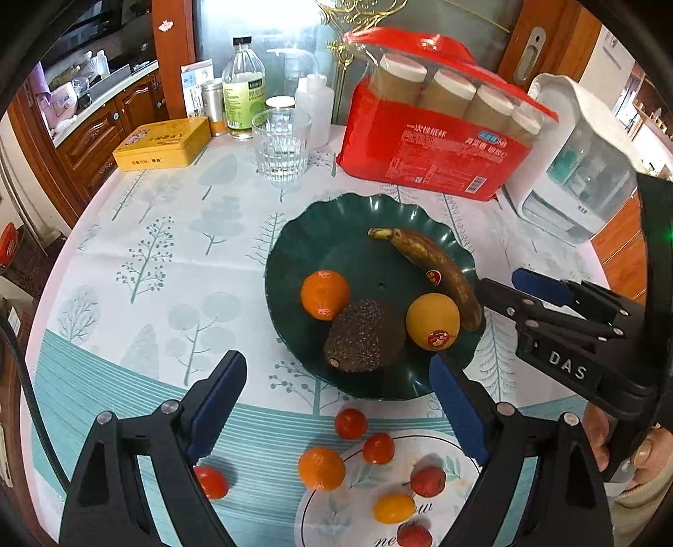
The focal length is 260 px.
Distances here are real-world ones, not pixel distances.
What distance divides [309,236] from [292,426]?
0.654 feet

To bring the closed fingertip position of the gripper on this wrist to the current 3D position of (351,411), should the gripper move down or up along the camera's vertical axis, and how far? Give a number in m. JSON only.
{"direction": "down", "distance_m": 0.072}

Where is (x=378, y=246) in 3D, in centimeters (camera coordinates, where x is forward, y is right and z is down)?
(30.2, 5.2, -4.6)

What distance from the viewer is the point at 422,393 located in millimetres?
209

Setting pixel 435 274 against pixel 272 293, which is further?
pixel 435 274

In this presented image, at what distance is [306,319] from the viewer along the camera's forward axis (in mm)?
242

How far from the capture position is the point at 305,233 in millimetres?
286

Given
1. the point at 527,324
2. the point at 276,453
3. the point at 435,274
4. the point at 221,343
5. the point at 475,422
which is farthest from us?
the point at 435,274

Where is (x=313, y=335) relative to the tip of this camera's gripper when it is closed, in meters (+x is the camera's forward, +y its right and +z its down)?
(0.105, -0.019, 0.012)

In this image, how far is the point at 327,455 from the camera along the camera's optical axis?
6.82 inches

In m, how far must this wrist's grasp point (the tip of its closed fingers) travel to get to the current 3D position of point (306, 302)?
0.108

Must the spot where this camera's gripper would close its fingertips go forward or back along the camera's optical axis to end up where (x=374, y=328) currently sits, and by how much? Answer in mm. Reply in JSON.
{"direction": "forward", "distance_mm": 64}

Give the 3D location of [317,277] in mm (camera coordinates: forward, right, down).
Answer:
(235, -16, -7)

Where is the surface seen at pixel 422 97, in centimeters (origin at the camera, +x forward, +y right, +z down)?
(23.4, 10.3, -22.2)

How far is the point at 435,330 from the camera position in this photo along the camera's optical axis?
21.6cm

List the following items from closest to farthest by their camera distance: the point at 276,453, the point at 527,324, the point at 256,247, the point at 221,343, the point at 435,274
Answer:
the point at 527,324 < the point at 276,453 < the point at 221,343 < the point at 435,274 < the point at 256,247

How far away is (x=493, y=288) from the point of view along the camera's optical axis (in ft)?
0.499

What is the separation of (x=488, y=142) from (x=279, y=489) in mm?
472

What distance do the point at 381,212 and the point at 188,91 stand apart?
0.456 meters

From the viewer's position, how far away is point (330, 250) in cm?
29.1

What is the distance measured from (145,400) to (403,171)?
0.435 m

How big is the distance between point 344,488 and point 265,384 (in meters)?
0.125

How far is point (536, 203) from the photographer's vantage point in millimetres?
355

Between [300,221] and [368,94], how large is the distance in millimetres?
174

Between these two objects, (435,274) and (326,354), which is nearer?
(326,354)

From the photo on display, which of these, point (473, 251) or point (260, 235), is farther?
point (473, 251)

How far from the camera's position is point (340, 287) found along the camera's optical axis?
0.234 metres
